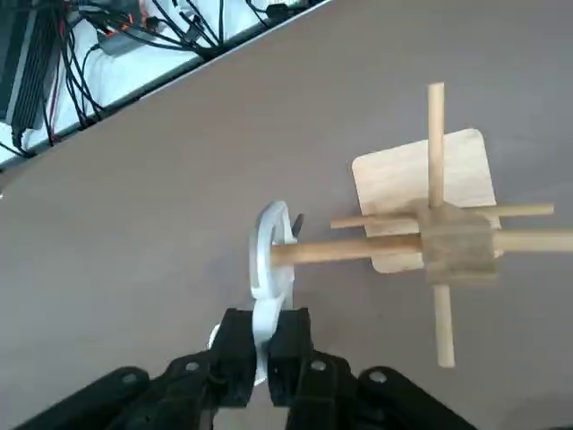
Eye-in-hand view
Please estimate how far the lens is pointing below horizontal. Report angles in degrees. about 70 deg
